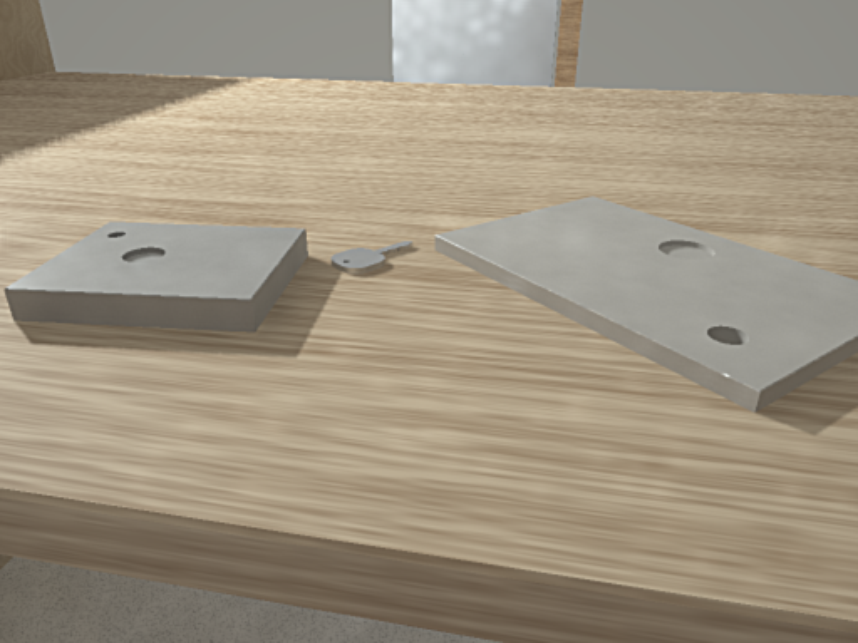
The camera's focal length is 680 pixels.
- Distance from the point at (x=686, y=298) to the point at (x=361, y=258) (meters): 0.17
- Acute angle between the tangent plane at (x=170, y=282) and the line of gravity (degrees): 90
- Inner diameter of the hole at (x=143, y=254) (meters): 0.02
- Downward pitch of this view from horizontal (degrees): 27
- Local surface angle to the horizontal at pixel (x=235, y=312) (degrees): 90
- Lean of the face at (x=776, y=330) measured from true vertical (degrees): 90
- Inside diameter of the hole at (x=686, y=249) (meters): 0.03
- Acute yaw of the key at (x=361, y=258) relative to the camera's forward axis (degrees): 47
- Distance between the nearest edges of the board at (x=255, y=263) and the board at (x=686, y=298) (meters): 0.07
